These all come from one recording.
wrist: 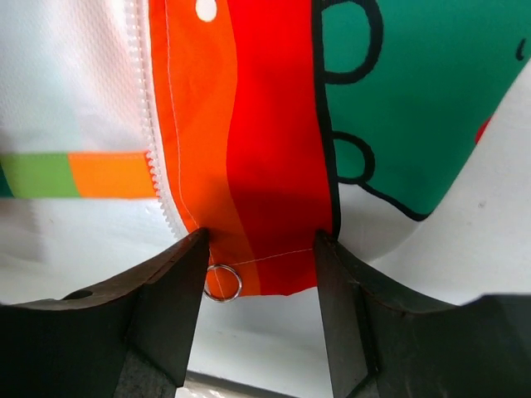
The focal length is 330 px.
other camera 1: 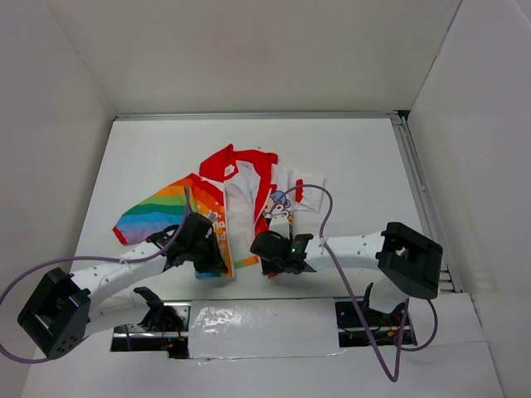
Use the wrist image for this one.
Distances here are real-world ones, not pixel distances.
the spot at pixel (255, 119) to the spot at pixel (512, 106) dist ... 3.9 inches
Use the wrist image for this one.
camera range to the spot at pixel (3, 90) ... 5.6 inches
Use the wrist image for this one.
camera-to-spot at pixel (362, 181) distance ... 5.3 inches
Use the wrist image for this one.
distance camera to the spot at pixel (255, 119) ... 4.9 inches
